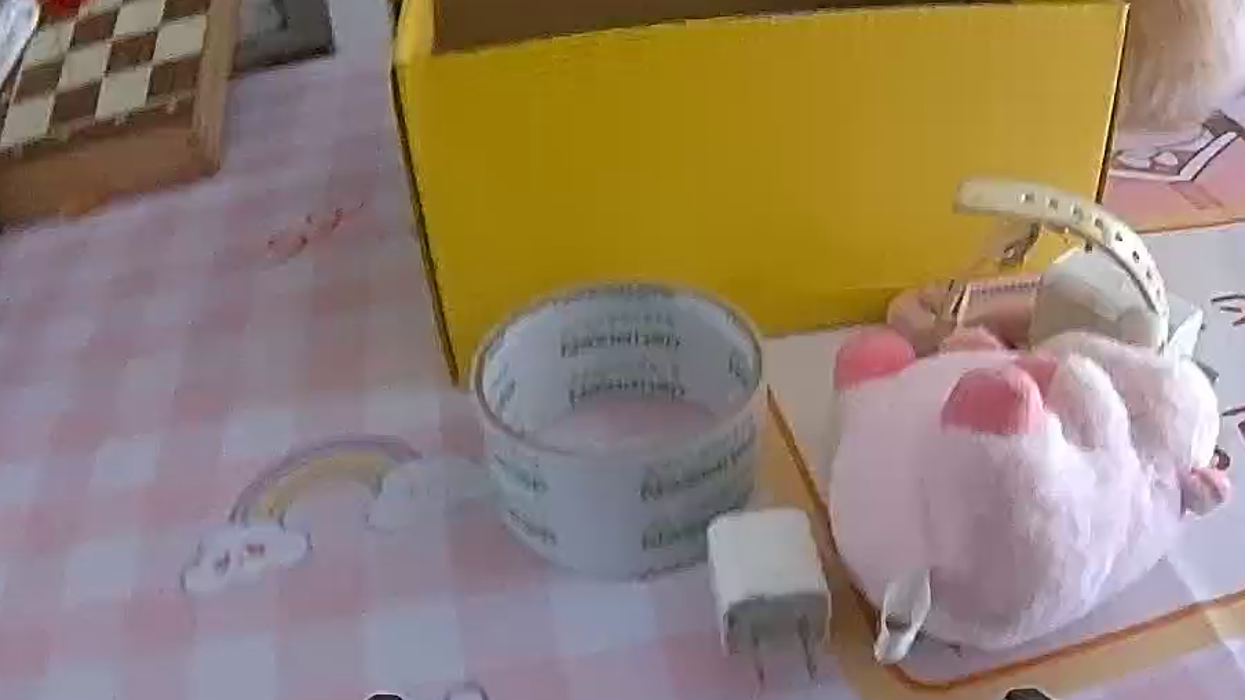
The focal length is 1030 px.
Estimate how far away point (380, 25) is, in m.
0.623
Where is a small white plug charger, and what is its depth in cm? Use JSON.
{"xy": [770, 584], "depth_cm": 25.0}
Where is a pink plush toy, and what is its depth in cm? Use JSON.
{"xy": [1011, 474], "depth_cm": 21.9}
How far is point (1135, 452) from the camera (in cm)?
23.7
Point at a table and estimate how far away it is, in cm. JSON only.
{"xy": [61, 392], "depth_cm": 35.7}
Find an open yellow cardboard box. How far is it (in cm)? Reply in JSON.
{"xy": [749, 130], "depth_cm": 30.8}
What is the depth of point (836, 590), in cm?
27.9
